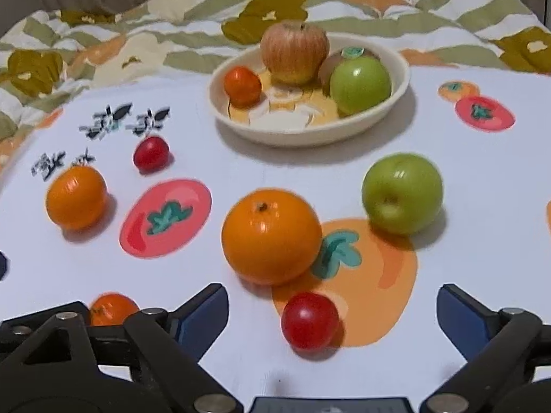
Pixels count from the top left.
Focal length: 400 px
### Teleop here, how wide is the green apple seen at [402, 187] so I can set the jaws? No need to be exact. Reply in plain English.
The green apple seen at [402, 187] is approximately 5 centimetres in width.

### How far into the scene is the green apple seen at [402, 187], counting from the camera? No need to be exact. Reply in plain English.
The distance from the camera to the green apple seen at [402, 187] is 24 centimetres.

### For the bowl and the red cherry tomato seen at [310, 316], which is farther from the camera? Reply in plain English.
Of the bowl and the red cherry tomato seen at [310, 316], the more remote from the camera is the bowl.

